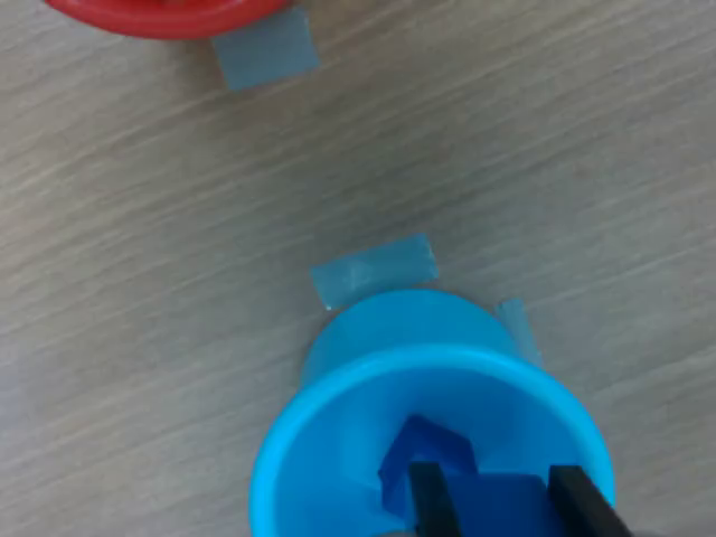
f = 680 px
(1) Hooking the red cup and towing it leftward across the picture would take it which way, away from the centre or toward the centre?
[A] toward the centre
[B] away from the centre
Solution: [B] away from the centre
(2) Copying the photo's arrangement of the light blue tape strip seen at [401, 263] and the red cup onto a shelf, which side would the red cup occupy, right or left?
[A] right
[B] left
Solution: [B] left
